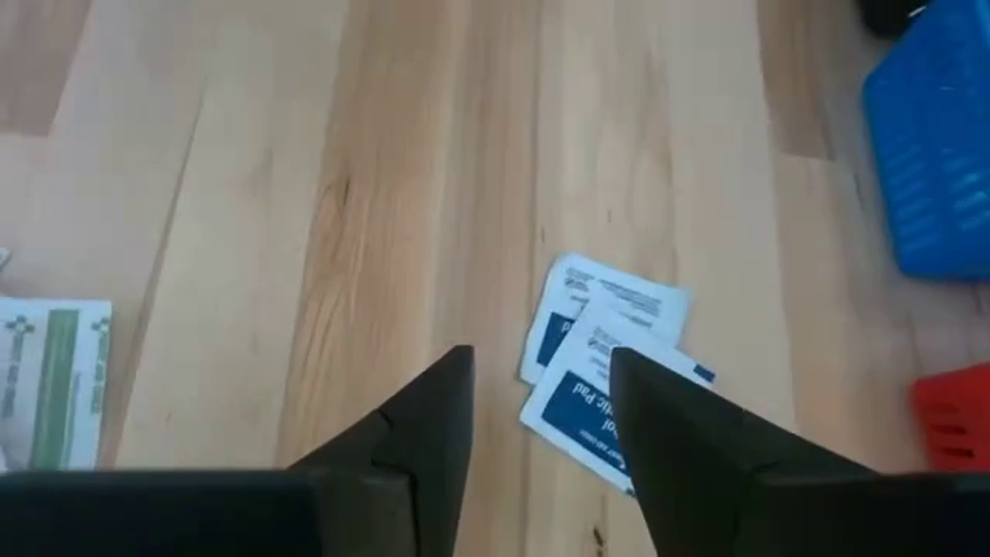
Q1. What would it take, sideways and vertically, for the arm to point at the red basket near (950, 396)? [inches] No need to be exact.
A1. right 6 in / down 2 in

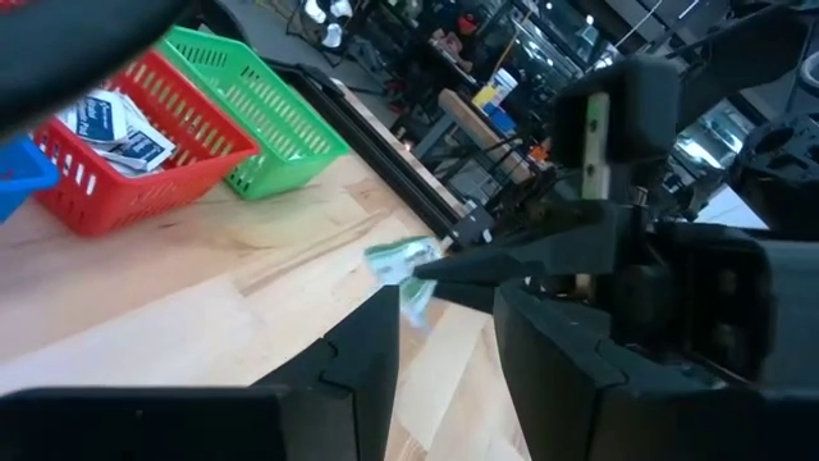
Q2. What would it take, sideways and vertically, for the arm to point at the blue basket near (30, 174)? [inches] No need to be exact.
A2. left 6 in / up 1 in

